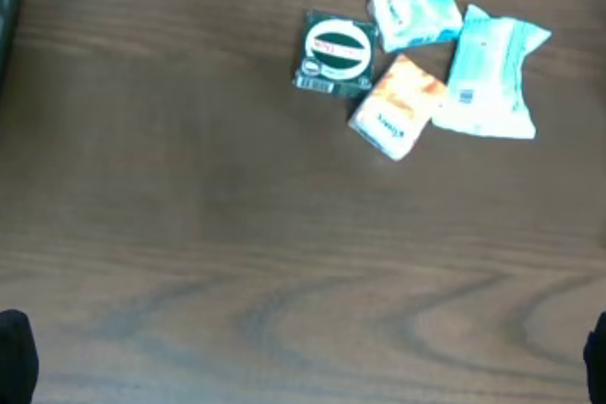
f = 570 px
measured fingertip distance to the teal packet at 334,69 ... 15.4 inches
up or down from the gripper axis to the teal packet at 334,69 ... down
